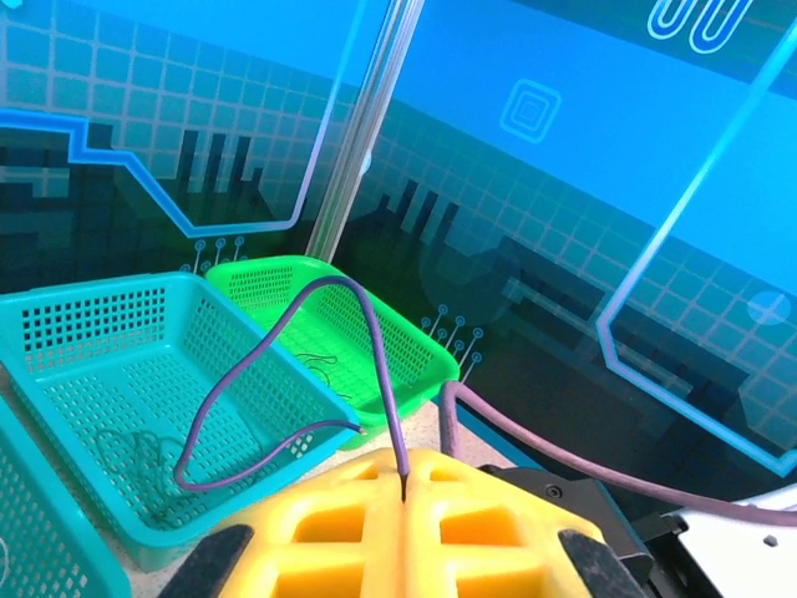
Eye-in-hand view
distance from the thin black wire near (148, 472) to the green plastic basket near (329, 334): 40.4 cm
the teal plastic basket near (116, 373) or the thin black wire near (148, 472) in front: the thin black wire
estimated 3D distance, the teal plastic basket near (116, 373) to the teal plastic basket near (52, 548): 29.4 cm
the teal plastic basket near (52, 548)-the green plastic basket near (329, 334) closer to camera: the teal plastic basket
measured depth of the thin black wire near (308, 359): 78.5 cm
